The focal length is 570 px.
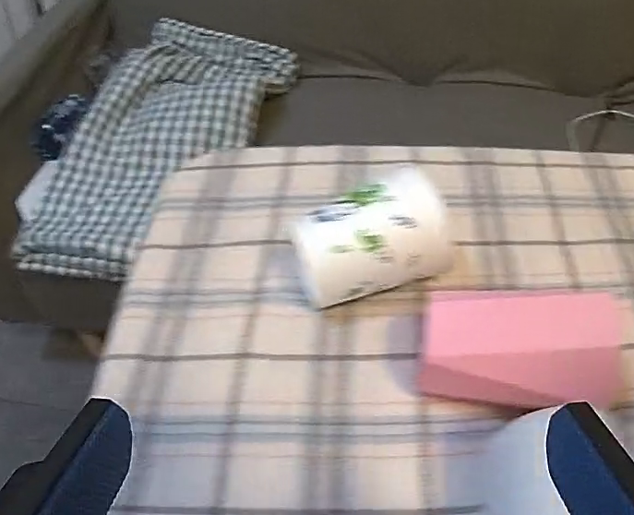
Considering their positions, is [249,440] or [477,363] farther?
[249,440]

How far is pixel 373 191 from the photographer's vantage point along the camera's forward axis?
32.1 cm

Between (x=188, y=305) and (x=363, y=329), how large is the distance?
0.356 ft

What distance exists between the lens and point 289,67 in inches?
37.30

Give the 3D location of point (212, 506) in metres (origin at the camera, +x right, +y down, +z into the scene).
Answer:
(-0.051, 0.120, 0.252)

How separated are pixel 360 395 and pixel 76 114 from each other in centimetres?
73.7

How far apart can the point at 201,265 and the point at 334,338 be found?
0.106 m

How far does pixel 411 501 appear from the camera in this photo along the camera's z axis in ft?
0.823

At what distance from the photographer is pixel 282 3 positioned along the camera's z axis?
3.048 ft

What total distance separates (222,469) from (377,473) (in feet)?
0.252

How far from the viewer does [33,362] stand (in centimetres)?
93.8

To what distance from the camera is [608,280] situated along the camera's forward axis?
0.348 meters

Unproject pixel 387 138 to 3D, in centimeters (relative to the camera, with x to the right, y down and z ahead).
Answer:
(10.5, -17.8, 83.7)

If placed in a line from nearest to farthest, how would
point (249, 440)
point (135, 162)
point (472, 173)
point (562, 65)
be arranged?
point (249, 440)
point (472, 173)
point (135, 162)
point (562, 65)

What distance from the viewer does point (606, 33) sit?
87.1 centimetres

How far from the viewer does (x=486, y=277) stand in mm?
355

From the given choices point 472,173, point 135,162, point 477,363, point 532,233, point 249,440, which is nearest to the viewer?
point 477,363

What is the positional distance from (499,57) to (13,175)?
0.837 metres

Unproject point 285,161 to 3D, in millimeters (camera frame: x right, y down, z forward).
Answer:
(-25, -77, 453)

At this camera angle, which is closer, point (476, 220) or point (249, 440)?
point (249, 440)

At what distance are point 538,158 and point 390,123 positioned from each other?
446mm

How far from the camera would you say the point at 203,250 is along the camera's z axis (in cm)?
38.1

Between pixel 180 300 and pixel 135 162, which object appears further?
pixel 135 162
